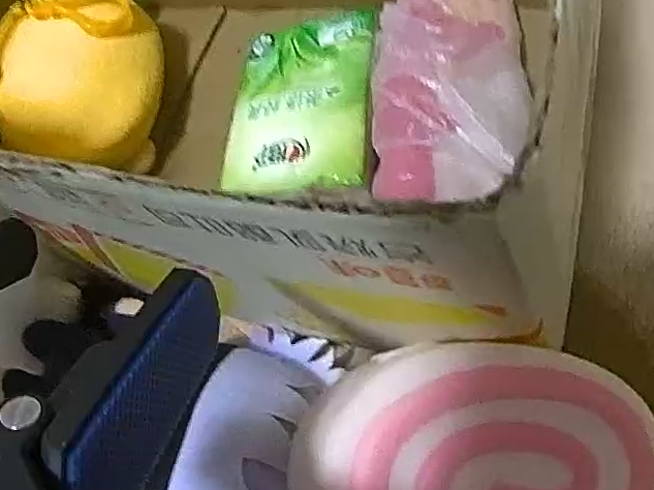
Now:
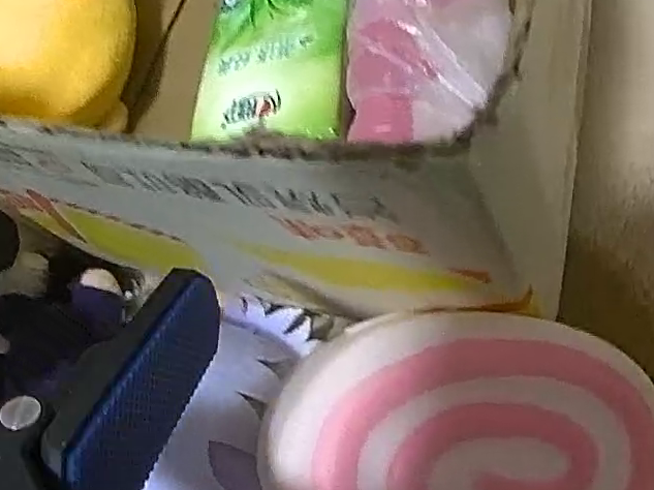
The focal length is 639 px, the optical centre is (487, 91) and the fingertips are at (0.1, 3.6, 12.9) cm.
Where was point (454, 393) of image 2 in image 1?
[473, 414]
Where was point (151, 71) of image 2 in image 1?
[178, 112]
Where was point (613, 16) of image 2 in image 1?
[615, 65]
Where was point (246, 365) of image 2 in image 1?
[275, 389]
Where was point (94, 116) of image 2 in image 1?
[124, 153]
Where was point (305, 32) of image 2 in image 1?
[331, 83]
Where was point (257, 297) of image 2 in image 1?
[284, 327]
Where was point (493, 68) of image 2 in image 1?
[512, 128]
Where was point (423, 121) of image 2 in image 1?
[443, 171]
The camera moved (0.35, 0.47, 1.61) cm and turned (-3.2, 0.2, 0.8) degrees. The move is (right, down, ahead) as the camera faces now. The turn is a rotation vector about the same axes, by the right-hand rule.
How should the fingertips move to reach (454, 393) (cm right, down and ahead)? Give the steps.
In image 1: (473, 414)
Lens distortion: too large to triangulate
Depth by eye ~ 9.8 cm
Right of the camera ~ -0.5 cm
Down from the camera ~ 5.0 cm
From the fingertips = (right, down, depth) - fingertips = (-0.5, 5.0, 9.8) - (0.1, 3.6, 12.9) = (-0.6, 1.4, -3.1) cm
Between the fingers? maybe
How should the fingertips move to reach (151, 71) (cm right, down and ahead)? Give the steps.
In image 1: (178, 112)
Lens distortion: too large to triangulate
Depth by eye ~ 23.6 cm
Right of the camera ~ -13.8 cm
Down from the camera ~ -0.8 cm
From the fingertips = (right, down, depth) - fingertips = (-13.8, -0.8, 23.6) - (0.1, 3.6, 12.9) = (-13.9, -4.4, 10.7) cm
Between the fingers? no
